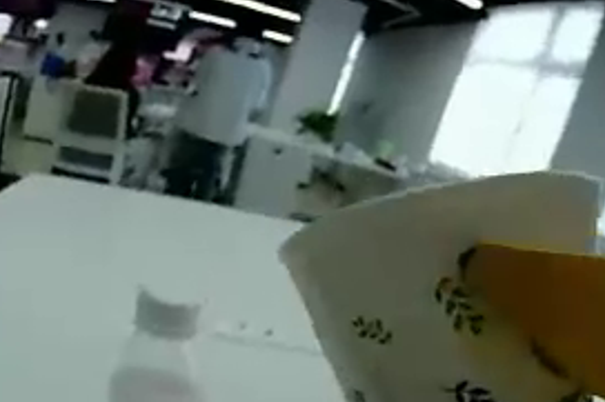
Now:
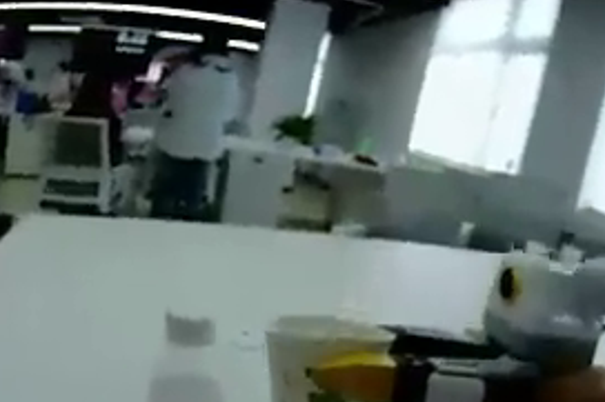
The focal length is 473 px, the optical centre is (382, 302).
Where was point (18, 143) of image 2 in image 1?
[39, 105]
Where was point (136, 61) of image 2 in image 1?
[167, 36]
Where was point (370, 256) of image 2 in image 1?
hidden
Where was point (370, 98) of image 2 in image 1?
[396, 103]
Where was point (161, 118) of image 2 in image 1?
[186, 97]
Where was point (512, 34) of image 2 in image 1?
[548, 54]
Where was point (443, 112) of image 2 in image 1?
[468, 125]
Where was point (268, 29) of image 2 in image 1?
[302, 23]
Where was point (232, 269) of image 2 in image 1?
[236, 255]
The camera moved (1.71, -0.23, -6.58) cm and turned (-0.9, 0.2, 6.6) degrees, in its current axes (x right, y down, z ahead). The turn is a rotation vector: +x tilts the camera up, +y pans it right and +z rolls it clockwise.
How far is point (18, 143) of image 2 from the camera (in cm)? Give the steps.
Match in image 1: (39, 105)
Lens distortion: too large to triangulate
Estimated depth ~ 354.5 cm
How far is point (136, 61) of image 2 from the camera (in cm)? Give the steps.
Match in image 1: (167, 36)
Lens distortion: too large to triangulate
Estimated depth ~ 267.6 cm
